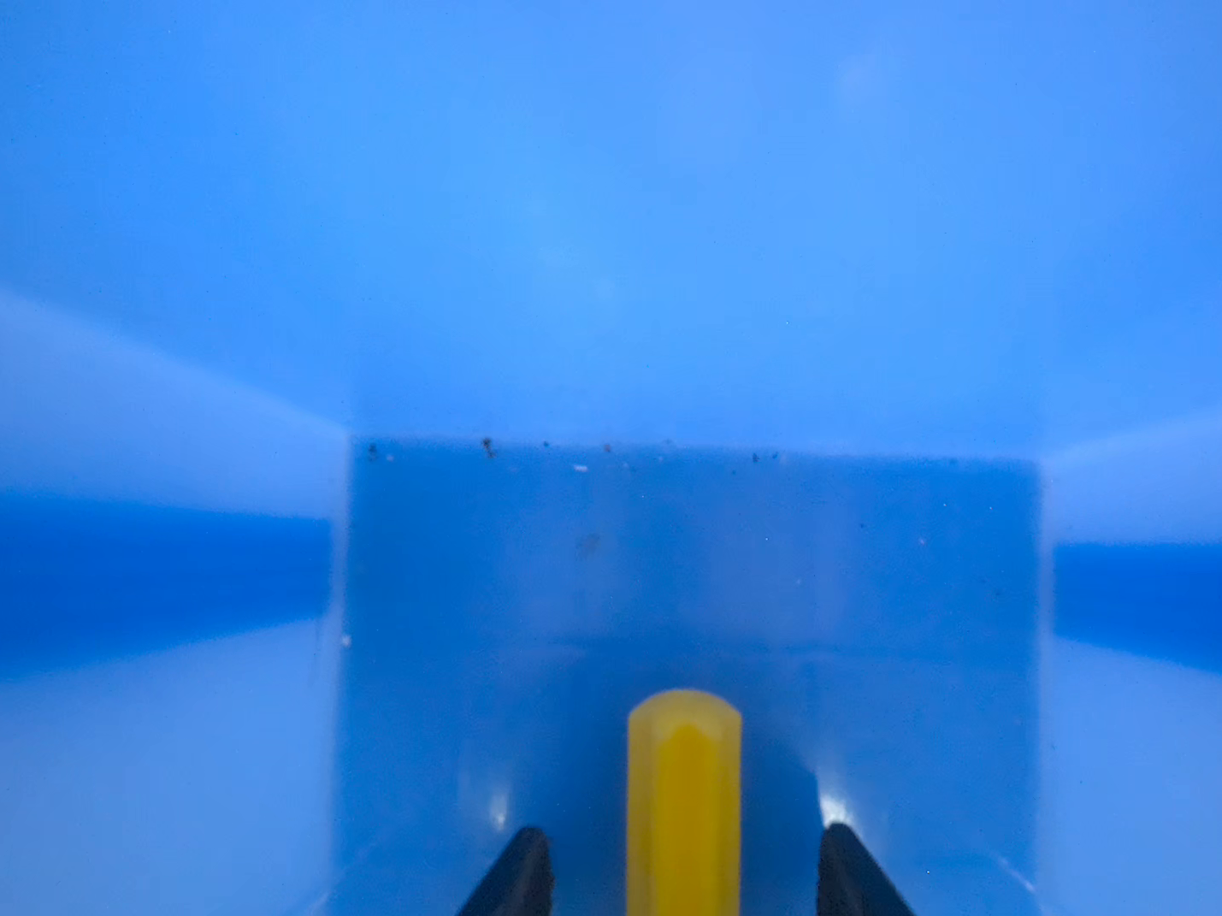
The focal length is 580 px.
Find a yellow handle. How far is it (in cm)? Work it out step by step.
Pixel: (682, 724)
Edge pixels: (627, 858), (739, 858)
Span in the image = 739 − 627 = 112 px
Actual span ≈ 1.7 cm
Distance from the camera = focal length × actual span / span in the image = 580 × 1.7 / 112 = 8.8 cm
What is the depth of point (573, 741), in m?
0.105
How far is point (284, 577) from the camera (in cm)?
9.1
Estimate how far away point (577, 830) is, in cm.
10.5
